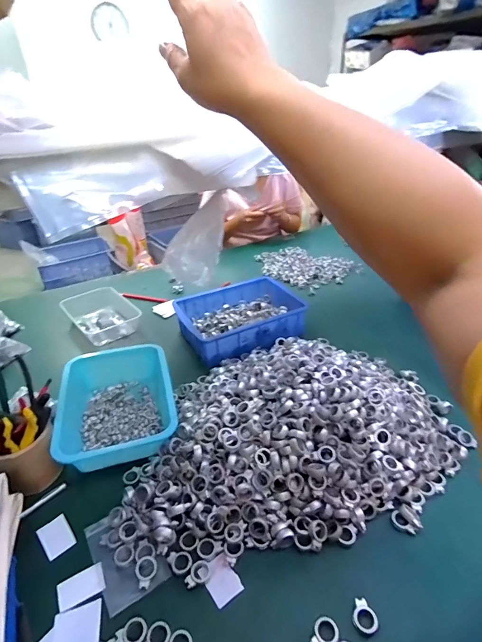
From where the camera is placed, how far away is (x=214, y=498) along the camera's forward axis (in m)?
0.523

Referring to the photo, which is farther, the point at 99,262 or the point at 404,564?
the point at 99,262

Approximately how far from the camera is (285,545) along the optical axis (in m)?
0.483

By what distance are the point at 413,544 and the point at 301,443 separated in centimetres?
19.1

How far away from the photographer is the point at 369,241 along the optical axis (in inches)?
9.60

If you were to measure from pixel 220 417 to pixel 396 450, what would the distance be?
280mm

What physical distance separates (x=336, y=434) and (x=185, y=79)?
0.507 meters

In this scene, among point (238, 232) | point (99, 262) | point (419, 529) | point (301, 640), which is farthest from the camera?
point (99, 262)

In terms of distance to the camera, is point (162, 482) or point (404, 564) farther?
point (162, 482)

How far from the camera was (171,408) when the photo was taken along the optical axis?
0.622 m

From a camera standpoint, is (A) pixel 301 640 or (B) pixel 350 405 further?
(B) pixel 350 405

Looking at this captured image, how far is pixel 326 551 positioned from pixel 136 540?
257 millimetres

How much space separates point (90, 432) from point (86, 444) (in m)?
0.025

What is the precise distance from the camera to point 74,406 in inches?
27.02

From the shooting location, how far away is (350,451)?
53.7 centimetres

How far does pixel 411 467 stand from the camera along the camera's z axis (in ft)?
1.768

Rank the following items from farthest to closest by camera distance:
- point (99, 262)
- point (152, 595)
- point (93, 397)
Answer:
point (99, 262) → point (93, 397) → point (152, 595)

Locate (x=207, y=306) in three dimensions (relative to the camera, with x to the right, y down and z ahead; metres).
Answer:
(-0.089, -0.040, 0.962)

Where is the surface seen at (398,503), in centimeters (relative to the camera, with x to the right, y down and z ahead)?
(22.9, 26.6, 52.6)

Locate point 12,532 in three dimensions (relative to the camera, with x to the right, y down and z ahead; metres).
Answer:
(-0.256, 0.237, 0.404)

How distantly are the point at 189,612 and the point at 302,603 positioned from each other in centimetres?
13.5

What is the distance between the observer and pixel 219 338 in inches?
31.36

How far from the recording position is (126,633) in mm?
410
